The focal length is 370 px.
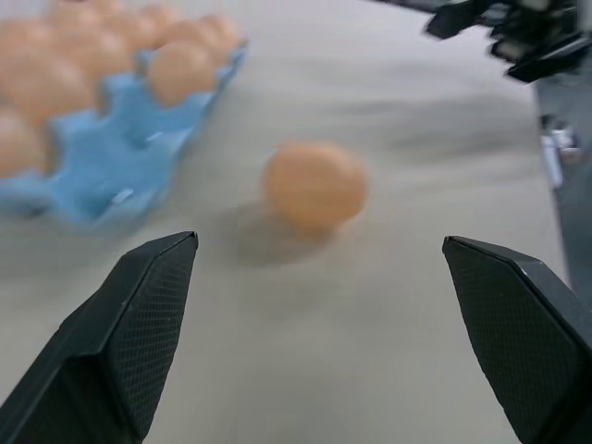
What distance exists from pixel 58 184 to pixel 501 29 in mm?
291

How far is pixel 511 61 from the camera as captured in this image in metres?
0.26

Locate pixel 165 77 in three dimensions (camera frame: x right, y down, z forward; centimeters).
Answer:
(-8.1, -9.1, 22.3)

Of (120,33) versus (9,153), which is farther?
(120,33)

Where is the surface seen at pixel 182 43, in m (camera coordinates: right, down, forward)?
(-0.073, -0.117, 0.234)

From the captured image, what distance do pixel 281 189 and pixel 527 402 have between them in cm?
12.6

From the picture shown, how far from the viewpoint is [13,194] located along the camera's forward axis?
144mm

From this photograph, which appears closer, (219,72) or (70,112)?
(70,112)

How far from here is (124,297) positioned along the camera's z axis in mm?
63

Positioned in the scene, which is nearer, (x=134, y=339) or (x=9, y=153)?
(x=134, y=339)

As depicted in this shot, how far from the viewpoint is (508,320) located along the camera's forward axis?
7.2 centimetres

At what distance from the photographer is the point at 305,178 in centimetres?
16.4

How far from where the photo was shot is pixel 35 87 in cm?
16.7

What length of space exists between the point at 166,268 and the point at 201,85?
0.18 meters

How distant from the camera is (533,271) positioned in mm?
70

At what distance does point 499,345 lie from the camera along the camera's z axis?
0.244ft

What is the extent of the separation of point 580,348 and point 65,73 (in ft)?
0.71

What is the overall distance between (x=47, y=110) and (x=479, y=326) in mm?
195

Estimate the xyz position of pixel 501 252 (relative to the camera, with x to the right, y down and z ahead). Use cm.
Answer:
(4.5, 0.6, 8.0)

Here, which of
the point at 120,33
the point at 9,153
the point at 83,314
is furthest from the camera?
the point at 120,33

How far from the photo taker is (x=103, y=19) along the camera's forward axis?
0.810 ft

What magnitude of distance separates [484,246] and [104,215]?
16.0 cm

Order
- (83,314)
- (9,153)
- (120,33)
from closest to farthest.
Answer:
(83,314) → (9,153) → (120,33)
